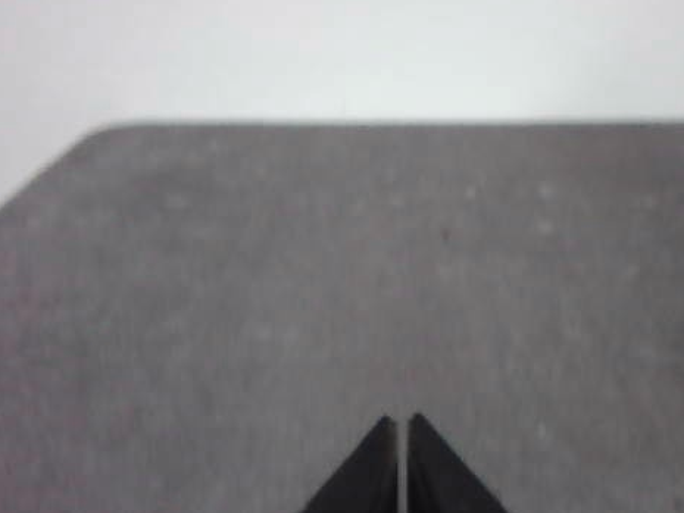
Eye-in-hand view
**Question:** Estimate how far from the lens the spot at pixel <137, 453> is. (in m) A rough figure will do.
**Answer:** 0.30 m

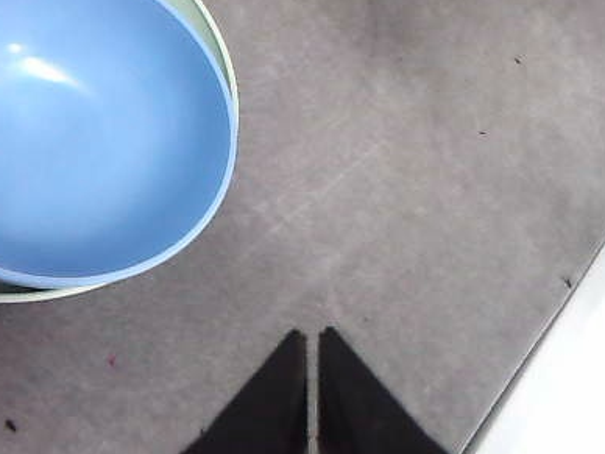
**Question:** Estimate how far from the lens the spot at pixel <449, 372> is. (in m) A rough figure will do.
**Answer:** 0.38 m

